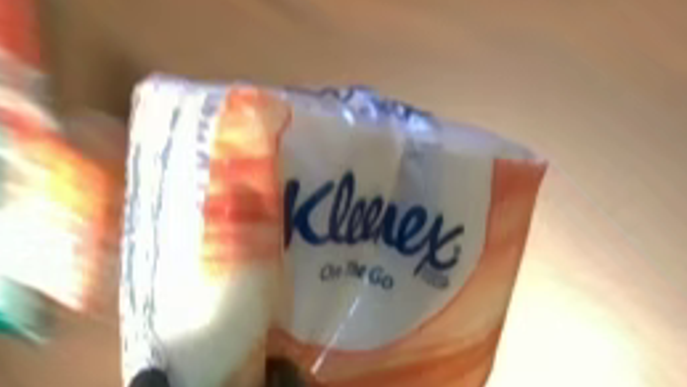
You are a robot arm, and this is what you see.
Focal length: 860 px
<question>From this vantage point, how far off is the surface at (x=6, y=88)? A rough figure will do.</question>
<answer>0.41m</answer>
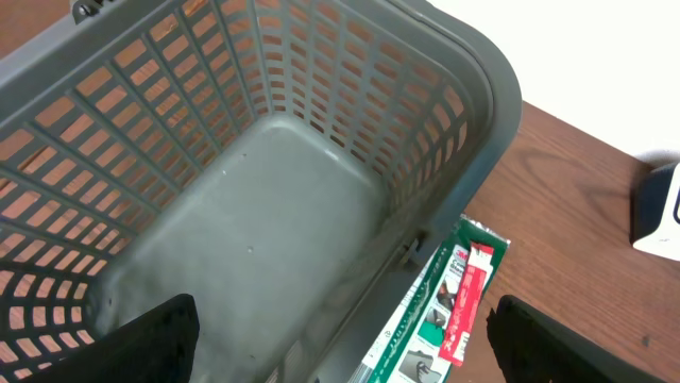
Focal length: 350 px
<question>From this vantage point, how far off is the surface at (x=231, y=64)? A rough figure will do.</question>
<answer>0.37m</answer>
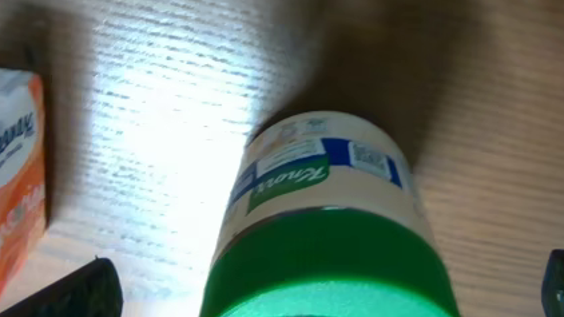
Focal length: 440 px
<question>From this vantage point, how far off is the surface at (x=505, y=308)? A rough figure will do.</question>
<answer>0.21m</answer>
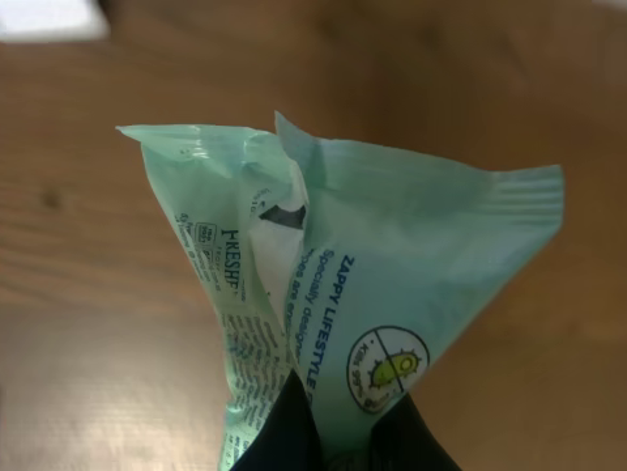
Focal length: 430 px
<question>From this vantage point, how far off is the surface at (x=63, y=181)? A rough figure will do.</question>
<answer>0.34m</answer>
